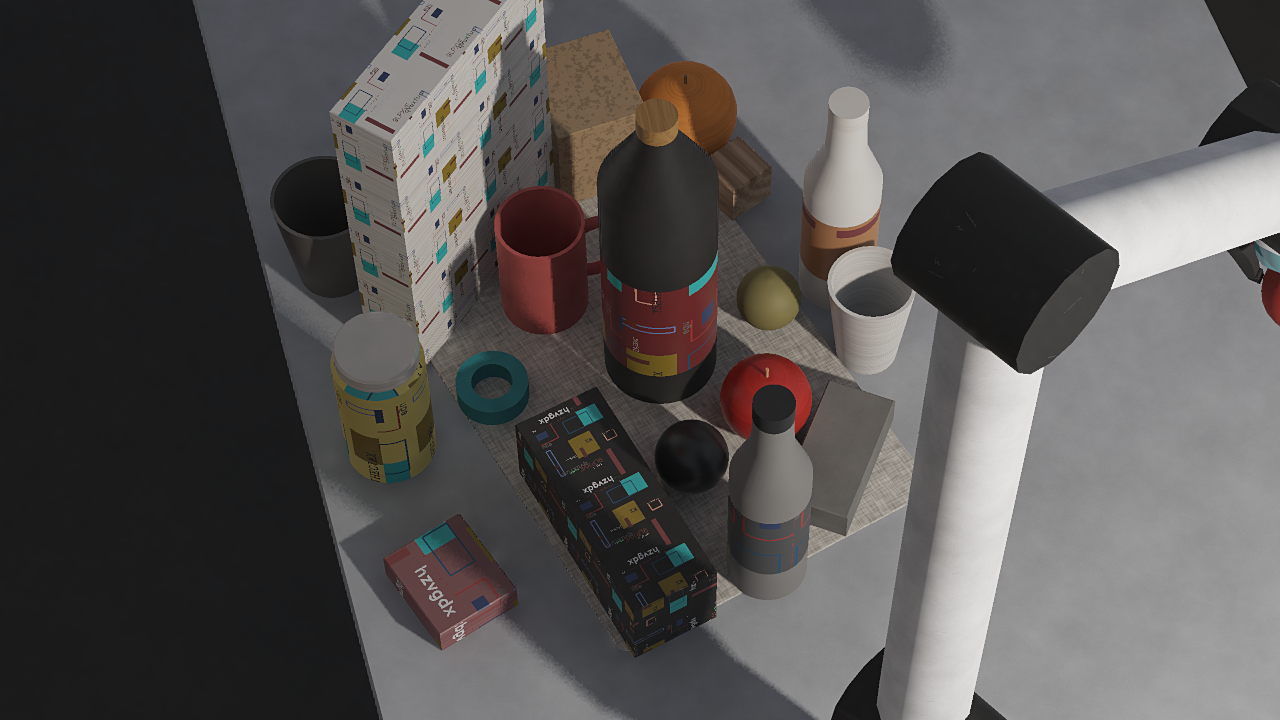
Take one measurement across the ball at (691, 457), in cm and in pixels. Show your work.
Real size ≈ 5.6 cm
Endpoints: (691, 419), (691, 493)
Size in the image = 493 - 419 = 74 px
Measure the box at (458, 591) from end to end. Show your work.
Real size ≈ 8.4 cm
Endpoints: (419, 537), (483, 625)
Size in the image = √((483 - 419)² + (625 - 537)²) = 109 px
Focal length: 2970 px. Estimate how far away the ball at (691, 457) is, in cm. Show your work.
Distance = focal length · real size / size in the image = 2970 · 5.6 / 74 = 224.8 cm
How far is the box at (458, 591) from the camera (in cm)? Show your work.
Distance = focal length · real size / size in the image = 2970 · 8.4 / 109 = 228.9 cm
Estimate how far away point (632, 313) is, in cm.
221.1
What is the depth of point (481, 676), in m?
2.19
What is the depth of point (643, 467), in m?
2.19
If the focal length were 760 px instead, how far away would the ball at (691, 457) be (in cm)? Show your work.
Distance = focal length · real size / size in the image = 760 · 5.6 / 74 = 57.5 cm
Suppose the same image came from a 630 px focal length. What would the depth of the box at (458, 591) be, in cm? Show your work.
Distance = focal length · real size / size in the image = 630 · 8.4 / 109 = 48.6 cm
